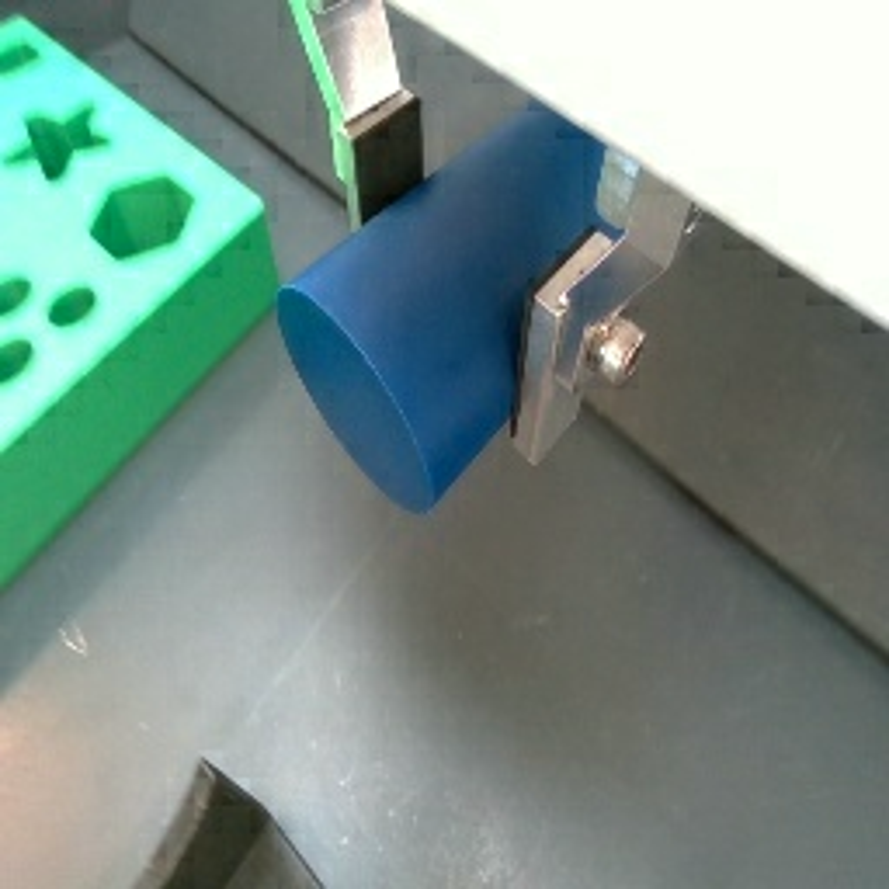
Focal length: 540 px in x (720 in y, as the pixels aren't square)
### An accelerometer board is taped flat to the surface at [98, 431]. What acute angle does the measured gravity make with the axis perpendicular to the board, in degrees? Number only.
89

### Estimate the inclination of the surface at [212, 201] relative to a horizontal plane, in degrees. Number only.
1

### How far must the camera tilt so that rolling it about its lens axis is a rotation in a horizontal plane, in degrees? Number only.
33

